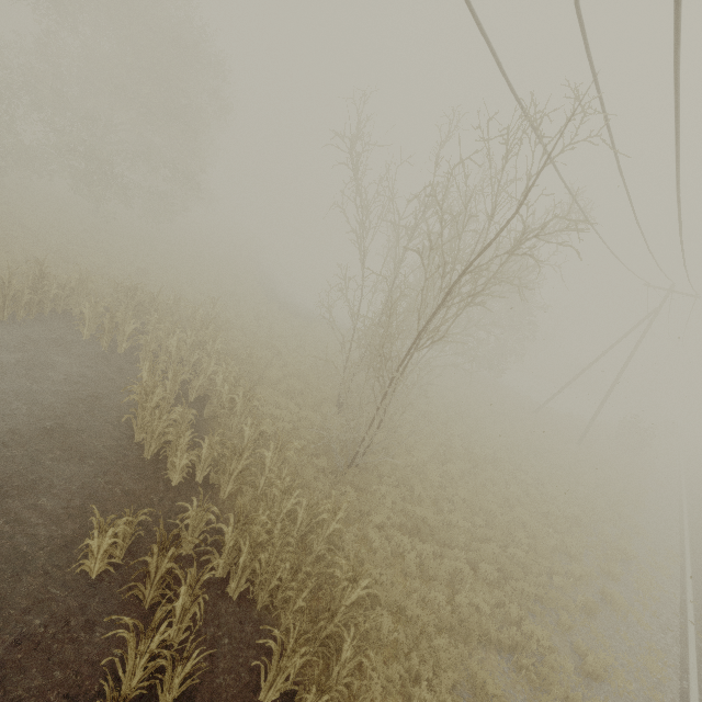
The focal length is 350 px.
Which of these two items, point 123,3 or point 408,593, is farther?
point 123,3

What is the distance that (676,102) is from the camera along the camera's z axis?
542 cm

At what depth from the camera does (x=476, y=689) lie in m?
6.84

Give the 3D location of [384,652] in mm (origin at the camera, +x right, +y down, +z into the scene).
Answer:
(678, 6099, 7109)

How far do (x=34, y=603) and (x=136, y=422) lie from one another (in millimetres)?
5040

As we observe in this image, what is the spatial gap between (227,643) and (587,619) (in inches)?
393

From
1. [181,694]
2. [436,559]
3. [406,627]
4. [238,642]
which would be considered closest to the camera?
[181,694]

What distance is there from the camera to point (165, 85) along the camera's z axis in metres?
24.9

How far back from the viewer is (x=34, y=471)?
7.64m

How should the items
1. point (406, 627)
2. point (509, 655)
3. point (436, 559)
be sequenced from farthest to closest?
point (436, 559) → point (509, 655) → point (406, 627)

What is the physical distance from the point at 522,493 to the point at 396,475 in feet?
21.8

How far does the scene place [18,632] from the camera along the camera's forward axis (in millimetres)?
5273

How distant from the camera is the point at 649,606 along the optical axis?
11445 mm

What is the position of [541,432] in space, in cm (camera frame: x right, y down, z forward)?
(1296, 557, 2391)

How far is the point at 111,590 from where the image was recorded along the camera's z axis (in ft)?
20.4

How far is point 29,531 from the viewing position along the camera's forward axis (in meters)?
6.54

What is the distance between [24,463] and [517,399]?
1181 inches

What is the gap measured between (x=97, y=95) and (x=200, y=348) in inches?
985

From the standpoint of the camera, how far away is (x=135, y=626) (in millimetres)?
5887

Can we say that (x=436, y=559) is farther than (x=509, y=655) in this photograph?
Yes

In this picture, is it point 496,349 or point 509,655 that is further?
point 496,349
